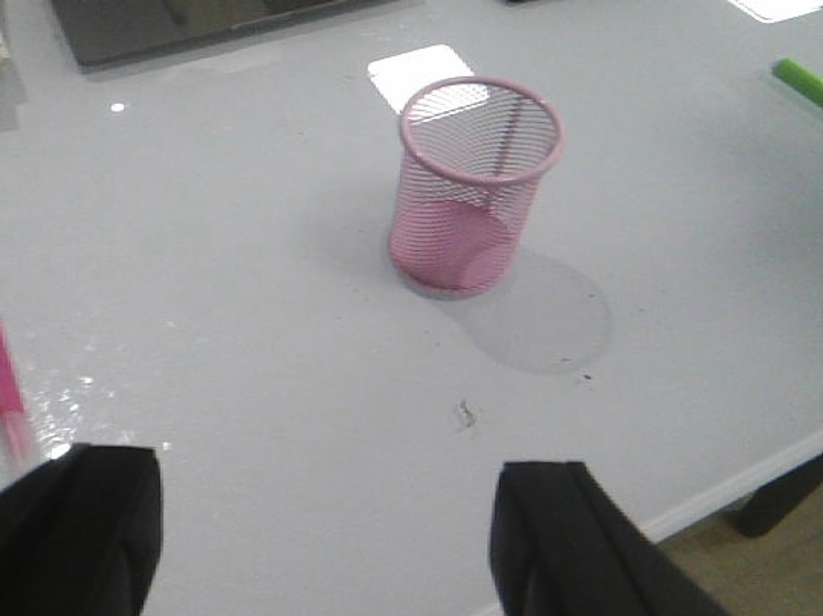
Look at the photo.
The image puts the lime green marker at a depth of 59.5 centimetres.
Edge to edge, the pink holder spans 7.2 centimetres.
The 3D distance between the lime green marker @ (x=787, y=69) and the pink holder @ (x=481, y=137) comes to 32.0 centimetres.
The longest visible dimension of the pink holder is 12.5 centimetres.
